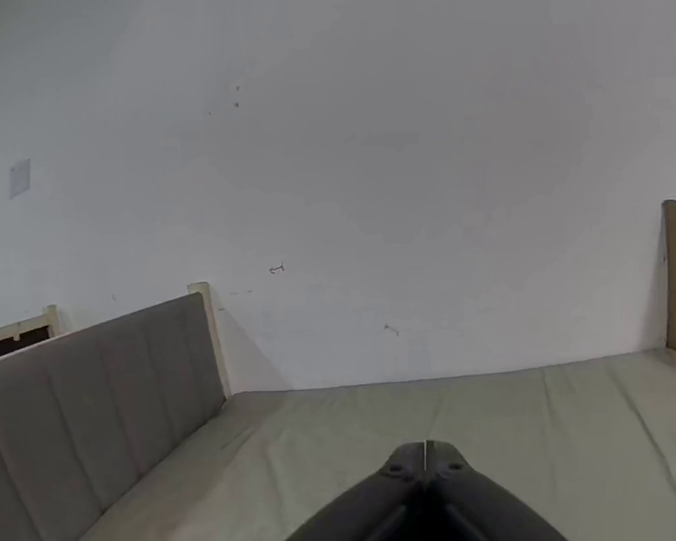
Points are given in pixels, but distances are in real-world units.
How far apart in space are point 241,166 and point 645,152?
127.0 cm

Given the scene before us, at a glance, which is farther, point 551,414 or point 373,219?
point 373,219

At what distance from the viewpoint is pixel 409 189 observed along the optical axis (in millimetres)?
1051

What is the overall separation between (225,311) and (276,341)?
0.204m

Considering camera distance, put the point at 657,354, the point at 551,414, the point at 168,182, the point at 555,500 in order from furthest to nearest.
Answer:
the point at 168,182
the point at 657,354
the point at 551,414
the point at 555,500

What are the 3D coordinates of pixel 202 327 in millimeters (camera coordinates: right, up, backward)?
(-431, -172, -1146)

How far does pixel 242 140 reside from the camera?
45.40 inches

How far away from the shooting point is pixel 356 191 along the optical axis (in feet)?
3.567

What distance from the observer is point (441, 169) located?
1.022 metres

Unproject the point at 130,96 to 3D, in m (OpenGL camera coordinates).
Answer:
(-0.827, 0.657, -1.243)

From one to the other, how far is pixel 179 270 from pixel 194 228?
15.7 centimetres

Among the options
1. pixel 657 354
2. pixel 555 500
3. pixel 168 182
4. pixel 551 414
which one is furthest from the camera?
pixel 168 182

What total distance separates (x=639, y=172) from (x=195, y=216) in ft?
4.699

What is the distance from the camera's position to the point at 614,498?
404 mm

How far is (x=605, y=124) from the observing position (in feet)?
2.886

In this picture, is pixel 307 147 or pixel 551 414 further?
pixel 307 147

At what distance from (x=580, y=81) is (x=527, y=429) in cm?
100.2

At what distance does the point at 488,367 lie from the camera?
1.051 metres

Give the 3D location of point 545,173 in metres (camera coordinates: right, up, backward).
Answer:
(0.585, 0.292, -0.950)

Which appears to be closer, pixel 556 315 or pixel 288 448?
pixel 288 448

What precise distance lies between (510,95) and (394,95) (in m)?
0.343

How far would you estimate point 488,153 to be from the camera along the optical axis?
3.229 feet

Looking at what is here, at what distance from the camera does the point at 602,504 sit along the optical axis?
1.328 ft
